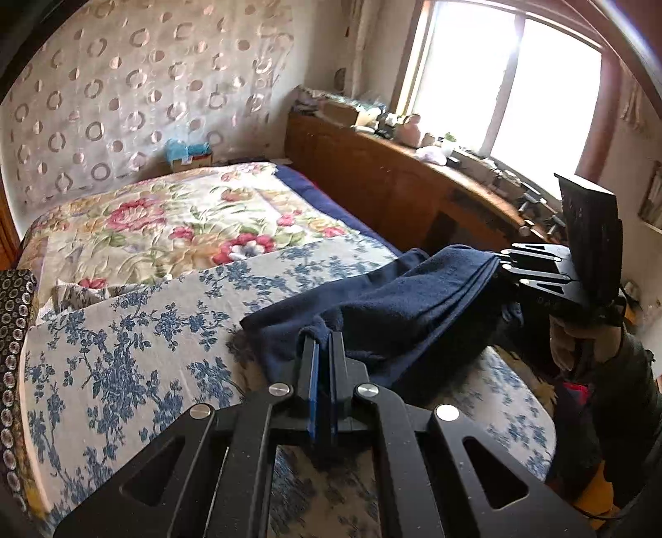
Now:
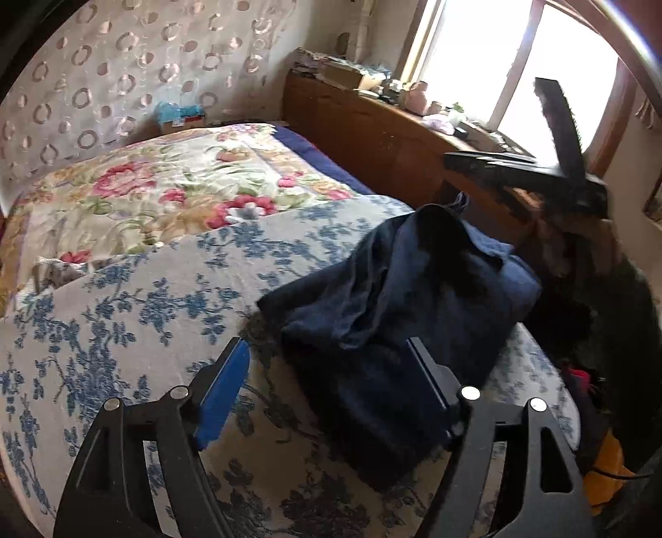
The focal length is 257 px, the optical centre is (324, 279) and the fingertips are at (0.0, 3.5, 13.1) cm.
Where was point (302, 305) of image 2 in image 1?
[272, 324]
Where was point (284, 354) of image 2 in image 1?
[258, 360]
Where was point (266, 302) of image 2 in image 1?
[246, 322]
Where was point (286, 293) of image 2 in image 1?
[260, 315]
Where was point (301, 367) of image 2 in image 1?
[269, 368]
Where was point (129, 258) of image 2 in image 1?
[145, 287]
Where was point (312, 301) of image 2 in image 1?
[280, 321]
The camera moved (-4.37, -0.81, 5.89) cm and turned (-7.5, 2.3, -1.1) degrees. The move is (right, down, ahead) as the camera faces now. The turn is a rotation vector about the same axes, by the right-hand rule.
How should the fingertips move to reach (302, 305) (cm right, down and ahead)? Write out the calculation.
Match in image 1: (272, 324)
Lens distortion: small
Corrected for the turn = (272, 324) rotated by (7.5, -2.3, 1.1) degrees = (261, 289)
Parallax in x = 261 - 302 = -41 px
Pixels from centre = 261 - 324 = -63 px
Depth = (focal length × move right - pixels from centre × move ahead) / parallax = (257 × (-4.37) - (-63) × 5.89) / (-41) = (-1123.09 - (-371.07)) / (-41) = -752.02 / (-41) = 18.3 cm
Right of the camera = (x - centre x) × depth / focal length = (302 - 324) × 18.3 / 257 = -1.6 cm
Down from the camera = (y - centre y) × depth / focal length = (305 - 279) × 18.3 / 257 = 1.9 cm
From the fingertips = (right, down, depth) - fingertips = (-1.6, 1.9, 18.3) - (0.0, 3.5, 13.1) = (-1.6, -1.6, 5.2) cm
Between the fingers? no
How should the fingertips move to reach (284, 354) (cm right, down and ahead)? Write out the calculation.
Match in image 1: (258, 360)
Lens distortion: too large to triangulate
Depth by eye ≈ 16.8 cm
Right of the camera ≈ -2.7 cm
Down from the camera ≈ 5.1 cm
From the fingertips = (right, down, depth) - fingertips = (-2.7, 5.1, 16.8) - (0.0, 3.5, 13.1) = (-2.7, 1.6, 3.7) cm
Between the fingers? no
